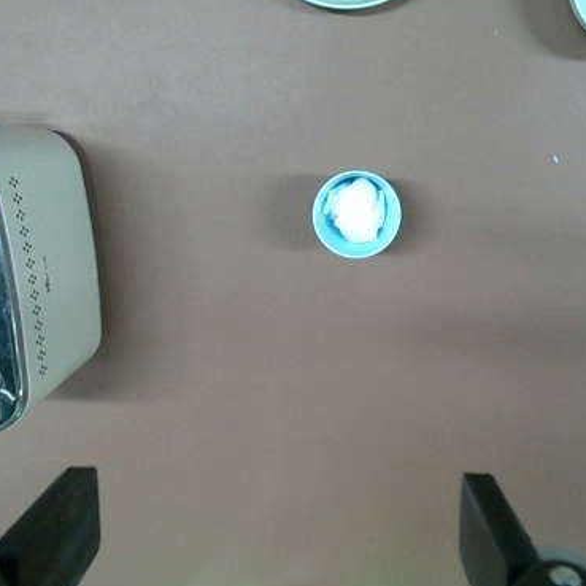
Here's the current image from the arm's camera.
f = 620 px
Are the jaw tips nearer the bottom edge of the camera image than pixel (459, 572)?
no
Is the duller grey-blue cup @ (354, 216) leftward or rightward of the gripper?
right
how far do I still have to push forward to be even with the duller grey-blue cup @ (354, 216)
438 mm
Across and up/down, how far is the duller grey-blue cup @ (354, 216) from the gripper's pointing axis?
right 44 mm, then up 79 mm
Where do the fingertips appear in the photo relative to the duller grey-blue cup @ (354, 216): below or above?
below
